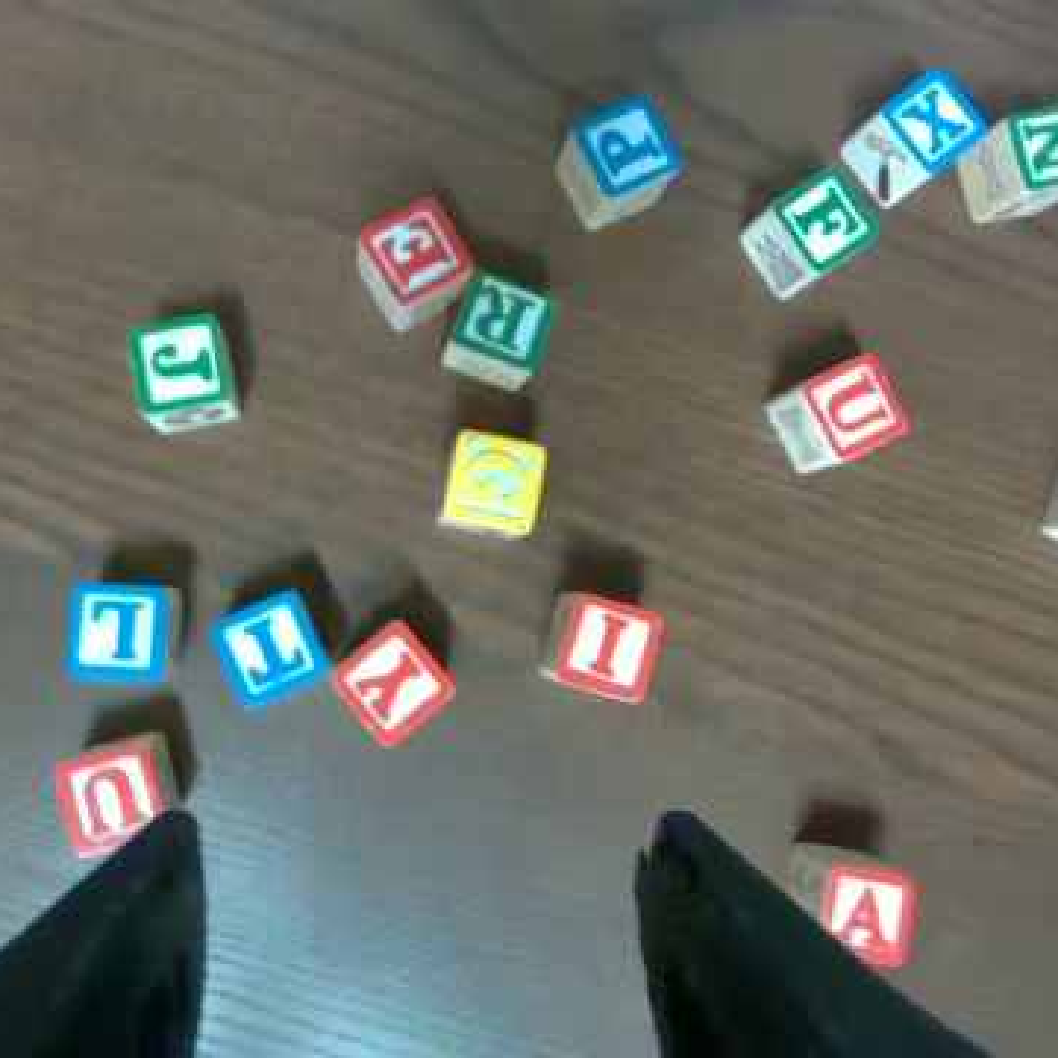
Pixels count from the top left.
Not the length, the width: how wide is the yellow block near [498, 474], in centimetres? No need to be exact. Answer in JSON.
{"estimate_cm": 3}
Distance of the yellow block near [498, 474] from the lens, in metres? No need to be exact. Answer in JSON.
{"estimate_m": 0.32}
